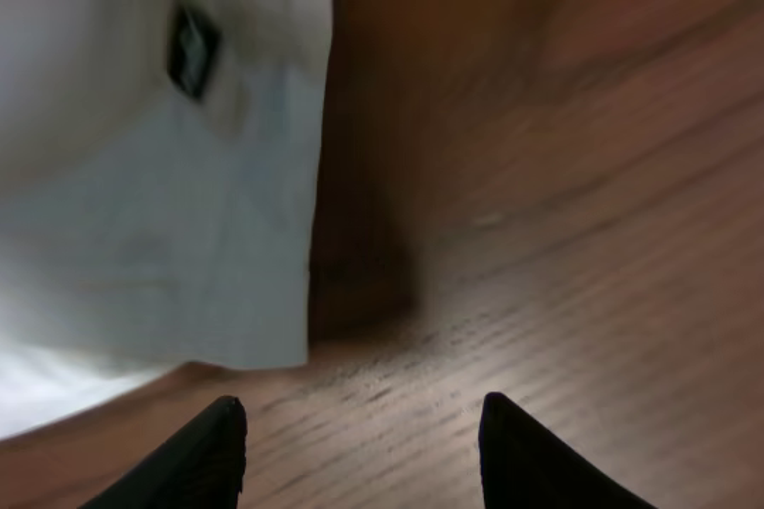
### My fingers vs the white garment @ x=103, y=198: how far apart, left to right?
left 0.06 meters

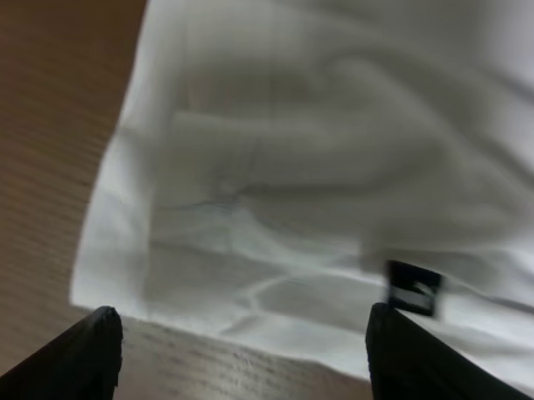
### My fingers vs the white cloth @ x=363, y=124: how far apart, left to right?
right 0.04 meters

